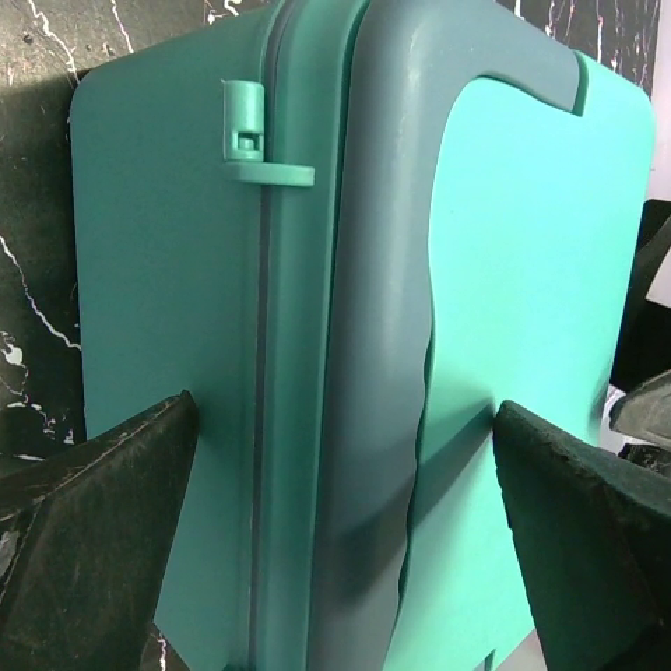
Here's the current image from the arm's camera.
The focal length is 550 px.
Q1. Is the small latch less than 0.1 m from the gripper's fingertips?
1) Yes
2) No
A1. 1

